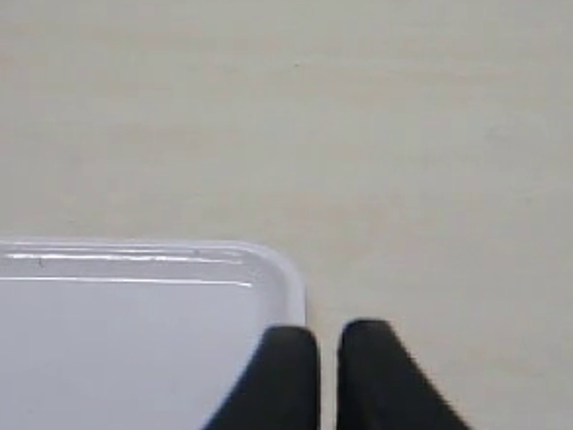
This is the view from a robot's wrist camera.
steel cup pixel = Not in the image
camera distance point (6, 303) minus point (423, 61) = -16.5 cm
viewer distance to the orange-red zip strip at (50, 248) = Not found
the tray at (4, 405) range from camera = 36.9 cm
